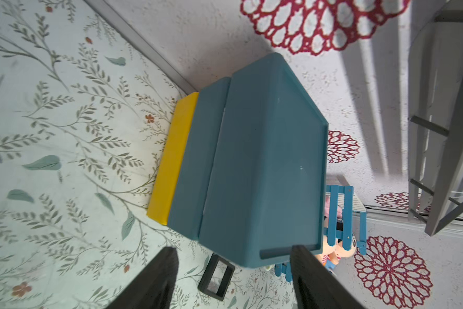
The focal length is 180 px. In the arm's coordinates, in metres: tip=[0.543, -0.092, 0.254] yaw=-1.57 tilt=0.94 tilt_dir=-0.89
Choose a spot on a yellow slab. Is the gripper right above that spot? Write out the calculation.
Yellow slab: at (164, 187)
Going straight down, the gripper lands at: (119, 200)
Gap right in the image: about 0.046 m
Gap up in the image: about 0.017 m
Image right, in the arm's axes = (cos(yaw), sin(yaw)) = (cos(-1.57), sin(-1.57)) = (0.001, -1.000)
Image up, in the arm's axes = (-sin(yaw), cos(yaw)) = (1.000, 0.001)
Move = gap right * image right + gap up * image up = 0.046 * (0.001, -1.000) + 0.017 * (1.000, 0.001) = (0.017, -0.046) m
New position = tip + move = (0.543, -0.092) + (0.017, -0.046) = (0.560, -0.138) m
Distance to move = sqrt(0.017^2 + (-0.046)^2) = 0.049 m
Lined up (within 0.02 m)? 0.049 >= 0.02, so no
